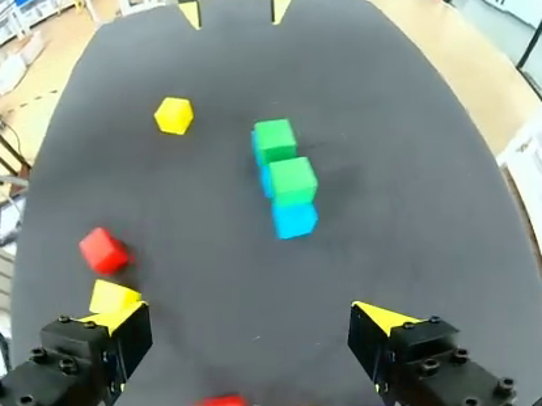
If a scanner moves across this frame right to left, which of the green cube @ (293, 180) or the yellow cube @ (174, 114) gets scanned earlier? the green cube
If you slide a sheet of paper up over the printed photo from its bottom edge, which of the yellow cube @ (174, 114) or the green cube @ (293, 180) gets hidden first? the green cube
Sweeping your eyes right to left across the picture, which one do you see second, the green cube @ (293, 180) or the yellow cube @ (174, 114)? the yellow cube
